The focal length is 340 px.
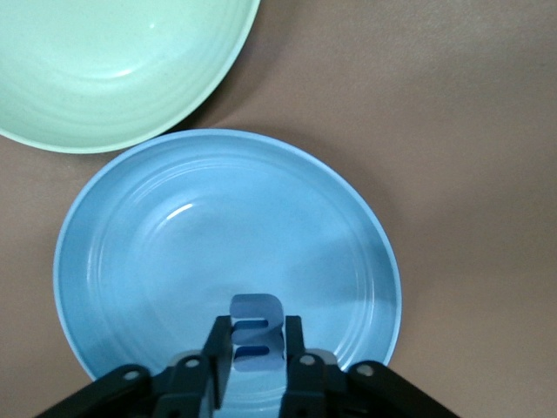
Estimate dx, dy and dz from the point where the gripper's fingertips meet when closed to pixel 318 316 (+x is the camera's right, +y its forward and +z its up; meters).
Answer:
(0.035, 0.045, -0.006)

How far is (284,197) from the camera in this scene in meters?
0.192

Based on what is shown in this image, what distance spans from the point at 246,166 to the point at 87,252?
0.111 meters

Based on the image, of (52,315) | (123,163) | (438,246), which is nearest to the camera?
(123,163)

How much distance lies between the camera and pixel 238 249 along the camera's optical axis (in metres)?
0.204

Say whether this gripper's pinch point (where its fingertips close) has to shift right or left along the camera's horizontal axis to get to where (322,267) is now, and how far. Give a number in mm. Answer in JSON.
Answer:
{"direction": "right", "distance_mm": 36}

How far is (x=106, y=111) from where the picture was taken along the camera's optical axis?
0.615 ft

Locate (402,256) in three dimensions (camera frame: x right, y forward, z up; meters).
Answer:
(0.073, 0.202, -0.028)

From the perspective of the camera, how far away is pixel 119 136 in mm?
179

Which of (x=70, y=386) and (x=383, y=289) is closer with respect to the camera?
(x=383, y=289)

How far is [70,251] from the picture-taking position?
0.195 m

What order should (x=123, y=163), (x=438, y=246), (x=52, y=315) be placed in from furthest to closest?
(x=52, y=315) → (x=438, y=246) → (x=123, y=163)

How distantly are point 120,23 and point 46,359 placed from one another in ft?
0.769

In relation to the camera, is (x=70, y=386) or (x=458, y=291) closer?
(x=458, y=291)

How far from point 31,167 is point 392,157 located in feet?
0.719

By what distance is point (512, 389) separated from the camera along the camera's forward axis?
216 mm

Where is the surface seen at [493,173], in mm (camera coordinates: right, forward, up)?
(118, 186, 20)

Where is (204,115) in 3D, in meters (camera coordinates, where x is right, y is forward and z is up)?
(-0.043, 0.192, 0.054)

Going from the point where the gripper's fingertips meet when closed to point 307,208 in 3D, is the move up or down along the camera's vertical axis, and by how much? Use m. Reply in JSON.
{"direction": "up", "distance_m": 0.061}

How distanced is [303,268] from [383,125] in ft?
0.308

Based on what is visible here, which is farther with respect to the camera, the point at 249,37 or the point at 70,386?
the point at 70,386

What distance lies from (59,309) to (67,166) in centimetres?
8.7

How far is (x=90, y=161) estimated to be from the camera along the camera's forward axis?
0.671ft

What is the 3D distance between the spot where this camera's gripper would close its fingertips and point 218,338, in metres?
0.033

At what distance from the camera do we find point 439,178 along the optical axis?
0.621 feet

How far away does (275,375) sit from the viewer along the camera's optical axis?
0.222 metres

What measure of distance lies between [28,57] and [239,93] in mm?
120
